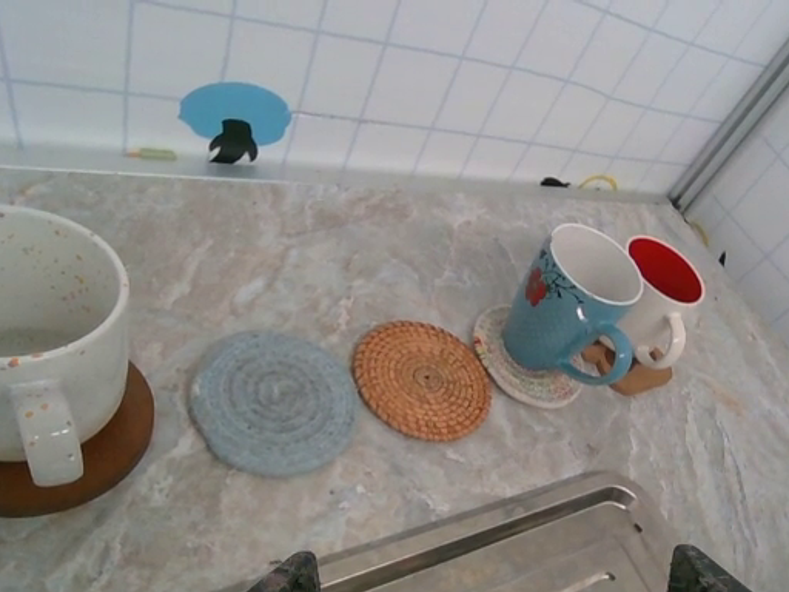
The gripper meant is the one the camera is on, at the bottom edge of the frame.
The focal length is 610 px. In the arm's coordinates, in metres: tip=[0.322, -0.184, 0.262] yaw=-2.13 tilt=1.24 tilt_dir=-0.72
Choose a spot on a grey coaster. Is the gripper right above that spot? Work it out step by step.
Grey coaster: at (273, 401)
Going straight down, the gripper lands: below the picture
Error right in the picture ≈ -0.039 m
Error up in the picture ≈ 0.203 m
Picture right, in the arm's axes = (cos(yaw), sin(yaw)) = (cos(-2.13), sin(-2.13)) = (-0.531, -0.848)
Picture up, in the arm's axes = (-sin(yaw), cos(yaw)) = (0.848, -0.531)
Move = error right × picture right + error up × picture up = -0.039 × (-0.531, -0.848) + 0.203 × (0.848, -0.531) = (0.193, -0.075) m
Goal = tip + move = (0.322, -0.184) + (0.193, -0.075) = (0.515, -0.259) m
Length of the move = √(0.193² + (-0.075)²) = 0.207 m
Lined up (within 0.02 m)? 0.207 ≥ 0.02, so no
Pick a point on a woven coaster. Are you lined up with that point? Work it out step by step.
Woven coaster: at (421, 378)
Going straight down, the gripper lands: below the picture
Error right in the picture ≈ 0.057 m
Error up in the picture ≈ 0.258 m
Picture right, in the arm's axes = (cos(yaw), sin(yaw)) = (cos(-2.13), sin(-2.13)) = (-0.531, -0.848)
Picture up, in the arm's axes = (-sin(yaw), cos(yaw)) = (0.848, -0.531)
Move = error right × picture right + error up × picture up = 0.057 × (-0.531, -0.848) + 0.258 × (0.848, -0.531) = (0.189, -0.185) m
Goal = tip + move = (0.322, -0.184) + (0.189, -0.185) = (0.511, -0.369) m
Length of the move = √(0.189² + (-0.185)²) = 0.264 m
Lined up (within 0.02 m)? 0.264 ≥ 0.02, so no
